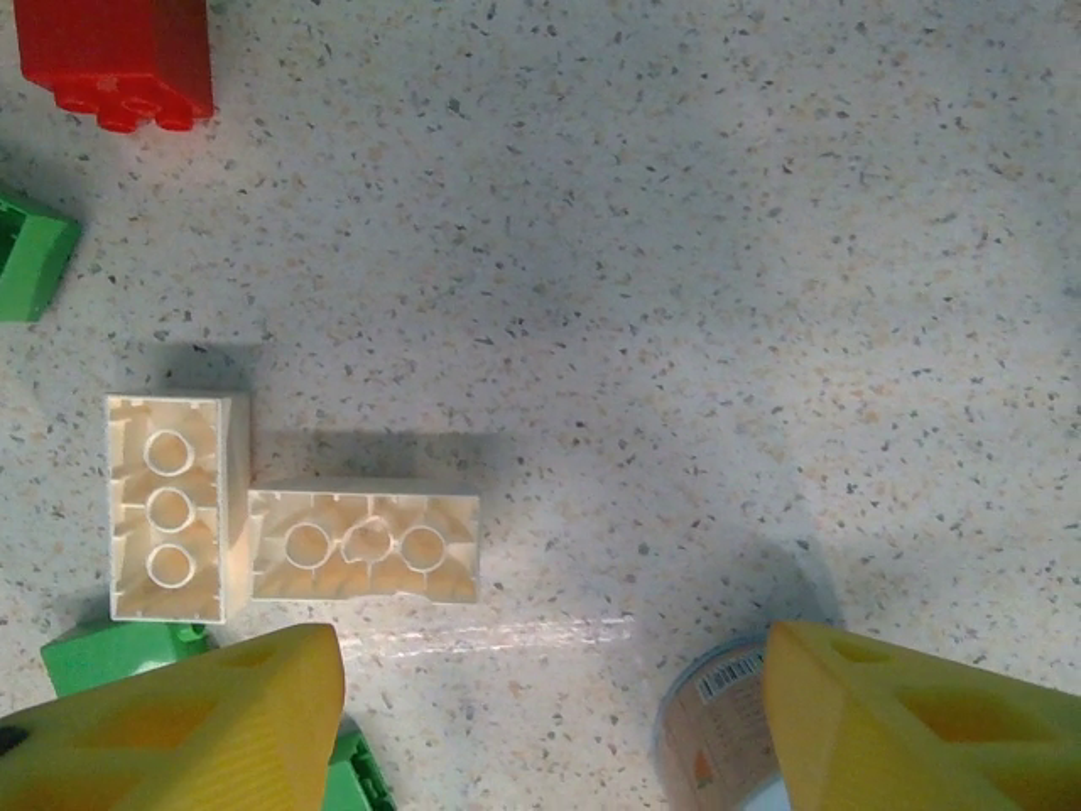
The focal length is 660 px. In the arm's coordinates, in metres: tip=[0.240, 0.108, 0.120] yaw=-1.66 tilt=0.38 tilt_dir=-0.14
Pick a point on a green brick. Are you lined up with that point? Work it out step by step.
Green brick: at (39, 237)
Spot straight below the gripper: (543, 497)
Error right in the image ≈ -0.134 m
Error up in the image ≈ 0.076 m
Image right, in the arm's axes = (cos(yaw), sin(yaw)) = (cos(-1.66), sin(-1.66)) = (-0.089, -0.996)
Image up, in the arm's axes = (-sin(yaw), cos(yaw)) = (0.996, -0.089)
Move = error right × image right + error up × image up = -0.134 × (-0.089, -0.996) + 0.076 × (0.996, -0.089) = (0.088, 0.127) m
Target = tip + move = (0.240, 0.108) + (0.088, 0.127) = (0.328, 0.235) m
Distance to move = √(0.088² + 0.127²) = 0.155 m
Lined up (within 0.02 m)? 0.155 ≥ 0.02, so no
